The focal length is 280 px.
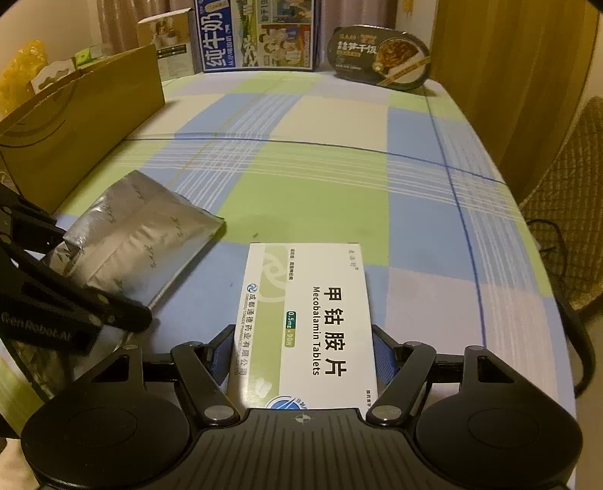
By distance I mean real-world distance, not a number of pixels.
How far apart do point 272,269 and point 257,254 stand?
0.044 ft

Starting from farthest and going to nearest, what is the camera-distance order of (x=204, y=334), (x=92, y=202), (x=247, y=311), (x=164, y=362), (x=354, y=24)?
(x=354, y=24) → (x=92, y=202) → (x=204, y=334) → (x=247, y=311) → (x=164, y=362)

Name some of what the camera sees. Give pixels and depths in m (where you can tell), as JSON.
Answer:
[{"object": "checked tablecloth", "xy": [303, 180], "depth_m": 0.278}, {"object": "milk carton", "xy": [257, 33], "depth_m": 0.507}, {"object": "ready-meal tray", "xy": [381, 58], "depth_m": 0.469}, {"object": "quilted chair", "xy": [571, 210]}]

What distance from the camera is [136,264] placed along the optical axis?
15.8 centimetres

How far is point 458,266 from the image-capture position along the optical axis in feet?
0.67

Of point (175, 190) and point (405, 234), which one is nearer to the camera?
point (405, 234)

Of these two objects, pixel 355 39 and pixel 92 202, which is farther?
pixel 355 39

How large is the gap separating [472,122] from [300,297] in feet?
2.61

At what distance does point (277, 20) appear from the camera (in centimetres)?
47.7

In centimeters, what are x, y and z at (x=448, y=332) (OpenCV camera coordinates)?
(9.9, 5.7, 16.7)

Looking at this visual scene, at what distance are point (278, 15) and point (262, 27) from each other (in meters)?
0.05

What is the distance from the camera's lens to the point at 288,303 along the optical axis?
135 millimetres

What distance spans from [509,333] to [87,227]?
29.6 cm

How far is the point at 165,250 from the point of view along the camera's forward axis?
0.581ft

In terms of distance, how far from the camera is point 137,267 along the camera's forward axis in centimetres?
15.9

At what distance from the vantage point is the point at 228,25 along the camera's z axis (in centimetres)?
49.3

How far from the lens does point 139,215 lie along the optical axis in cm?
16.7

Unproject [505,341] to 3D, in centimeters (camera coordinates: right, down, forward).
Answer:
(14.7, 6.7, 15.8)
